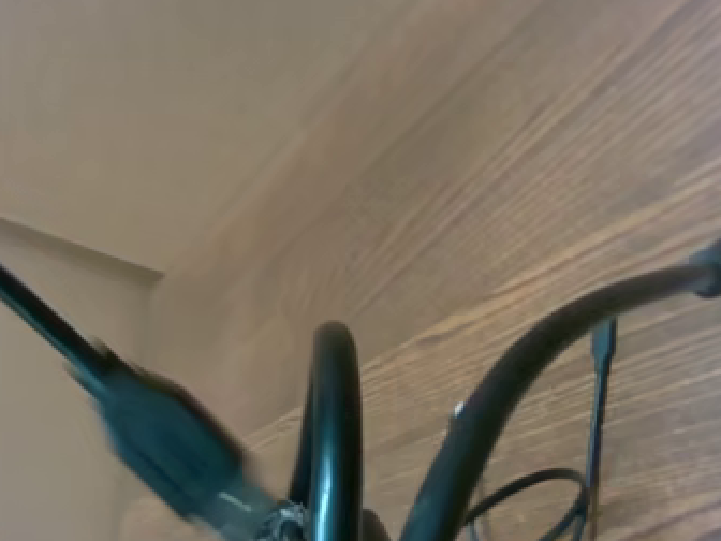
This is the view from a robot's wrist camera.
Query: Where along the depth axis is the spot at pixel x=5, y=391, counting from the camera, in mm? Just the number.
Result: 989
Query: How far back from the lens is the spot at pixel x=78, y=454, in mm? Just the number.
Result: 1018
Query: depth of the spot at pixel x=245, y=348
Measure in mm. Just the number.
Result: 804
Query: distance from camera to the spot at pixel x=342, y=492, in mm? Just the number.
Result: 86
Query: If you measured straight from the spot at pixel x=78, y=454 to the spot at pixel x=5, y=391 with a ruler, what would you get, in mm? Just the number.
Result: 139
Query: Checking: how far is the spot at pixel x=556, y=378 from my camera right now, in mm? Just the number.
Result: 418
Query: i need the depth for the spot at pixel x=689, y=224
Measure in mm. Just the number.
Result: 377
